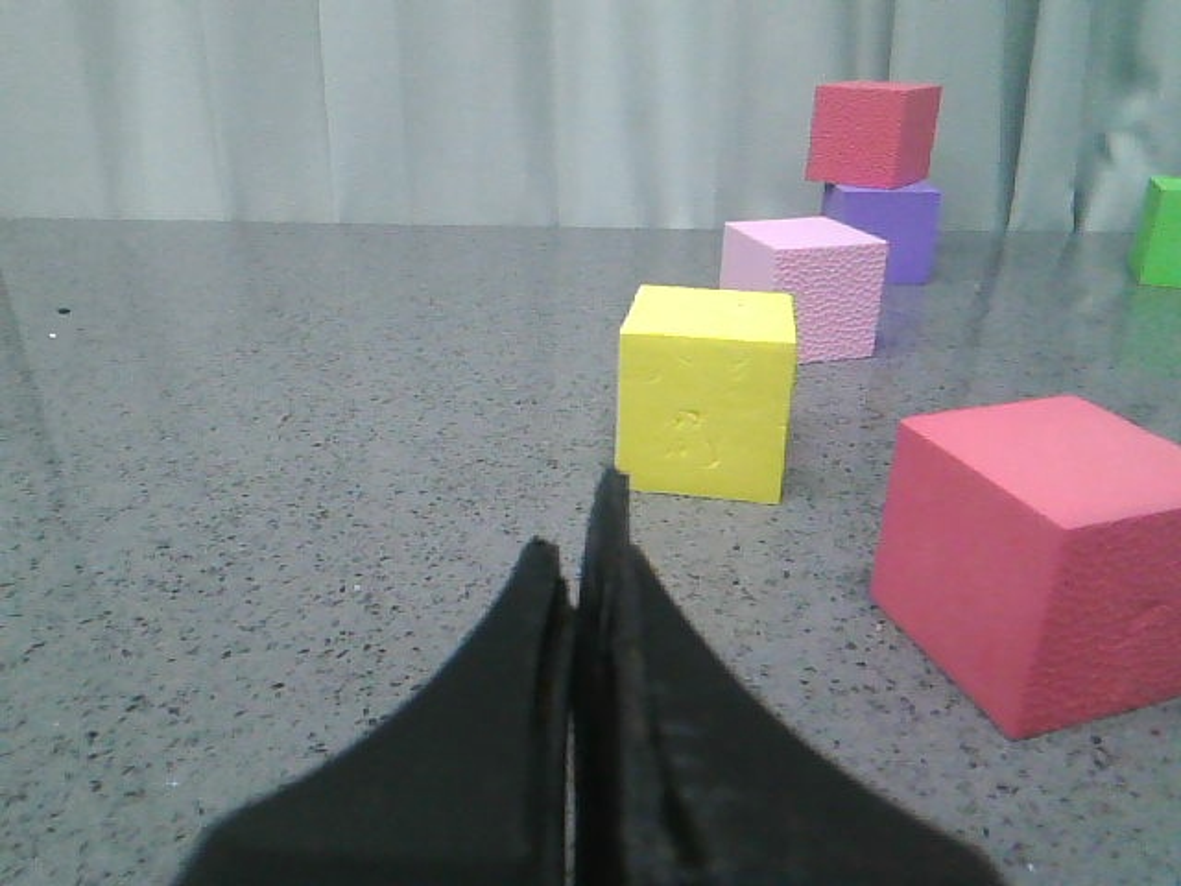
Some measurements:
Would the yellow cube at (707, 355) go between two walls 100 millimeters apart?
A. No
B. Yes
B
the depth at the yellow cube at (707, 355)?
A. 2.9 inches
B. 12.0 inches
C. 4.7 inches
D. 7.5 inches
B
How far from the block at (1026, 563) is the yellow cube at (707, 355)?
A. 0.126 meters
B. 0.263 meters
A
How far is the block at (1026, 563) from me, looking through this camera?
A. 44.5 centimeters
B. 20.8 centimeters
B
